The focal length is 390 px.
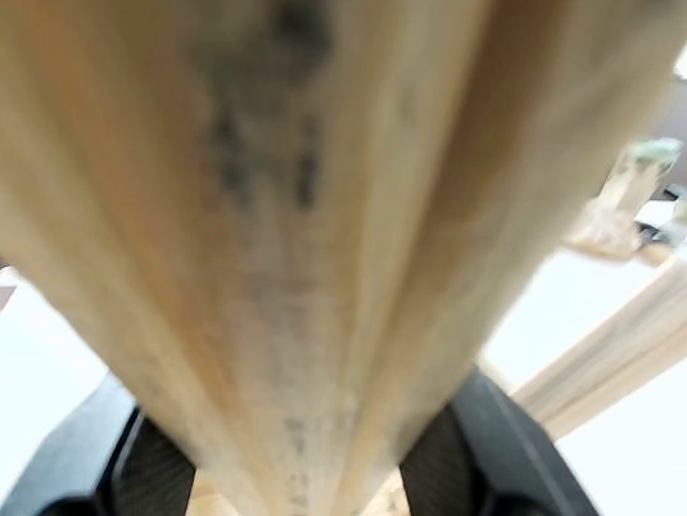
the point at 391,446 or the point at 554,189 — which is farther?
the point at 391,446

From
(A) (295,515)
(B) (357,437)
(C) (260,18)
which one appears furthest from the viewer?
(A) (295,515)

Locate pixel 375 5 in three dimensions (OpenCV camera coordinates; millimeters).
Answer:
(2, -18, 30)

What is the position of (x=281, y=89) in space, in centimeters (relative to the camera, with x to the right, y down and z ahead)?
(-0.5, -1.3, 3.1)

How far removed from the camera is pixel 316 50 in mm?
30

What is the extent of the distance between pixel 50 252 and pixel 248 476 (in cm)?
5.4

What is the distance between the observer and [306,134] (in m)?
0.033

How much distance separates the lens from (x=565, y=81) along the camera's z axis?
36mm

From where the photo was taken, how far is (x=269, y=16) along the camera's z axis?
29 mm

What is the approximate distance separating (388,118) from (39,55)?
0.094ft

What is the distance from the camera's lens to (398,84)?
0.109 ft

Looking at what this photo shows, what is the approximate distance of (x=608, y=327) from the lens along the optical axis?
115 mm

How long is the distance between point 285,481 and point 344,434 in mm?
20

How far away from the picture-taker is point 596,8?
0.111ft

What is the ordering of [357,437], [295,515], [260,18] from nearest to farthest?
1. [260,18]
2. [357,437]
3. [295,515]

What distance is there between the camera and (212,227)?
38 mm

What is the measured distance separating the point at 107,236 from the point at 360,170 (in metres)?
0.026

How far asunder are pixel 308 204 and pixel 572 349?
4.55 inches

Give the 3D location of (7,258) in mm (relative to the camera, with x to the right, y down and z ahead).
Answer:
(-36, 0, 39)

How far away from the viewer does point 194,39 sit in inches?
1.17

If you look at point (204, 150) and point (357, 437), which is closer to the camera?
point (204, 150)

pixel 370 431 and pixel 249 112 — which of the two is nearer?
pixel 249 112

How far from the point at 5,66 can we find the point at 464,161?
40mm
